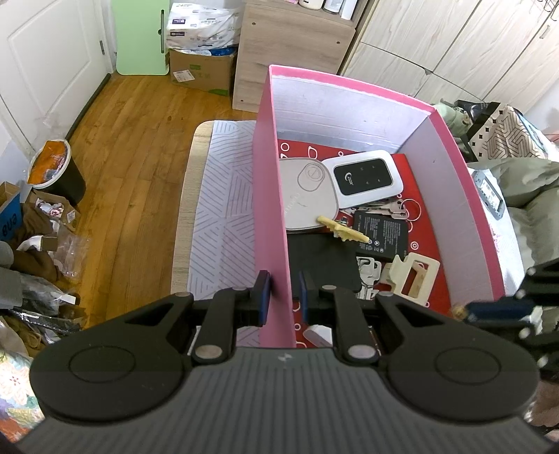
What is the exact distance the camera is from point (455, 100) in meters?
1.042

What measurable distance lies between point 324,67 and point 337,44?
137 millimetres

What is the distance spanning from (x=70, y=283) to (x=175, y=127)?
0.871 m

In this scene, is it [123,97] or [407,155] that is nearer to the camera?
[407,155]

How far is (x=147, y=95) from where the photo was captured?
4.005 feet

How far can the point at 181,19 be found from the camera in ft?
2.865

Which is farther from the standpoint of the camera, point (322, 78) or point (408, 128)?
point (408, 128)

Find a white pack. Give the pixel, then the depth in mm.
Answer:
(202, 26), 917 mm

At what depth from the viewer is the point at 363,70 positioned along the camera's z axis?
100.0cm

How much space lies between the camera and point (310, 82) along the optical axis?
0.774 feet

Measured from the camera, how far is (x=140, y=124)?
113.2 cm

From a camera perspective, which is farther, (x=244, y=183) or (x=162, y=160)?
(x=162, y=160)

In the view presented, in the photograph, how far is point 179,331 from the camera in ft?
0.237

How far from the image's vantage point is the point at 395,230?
26.4 cm

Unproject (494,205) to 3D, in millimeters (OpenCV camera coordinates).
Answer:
(407, -18, 383)

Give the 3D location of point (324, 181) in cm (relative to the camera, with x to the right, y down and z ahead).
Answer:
(4.1, -3.4, 26.0)

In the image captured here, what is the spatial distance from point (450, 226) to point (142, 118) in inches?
54.29

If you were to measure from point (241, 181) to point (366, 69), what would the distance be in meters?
1.033
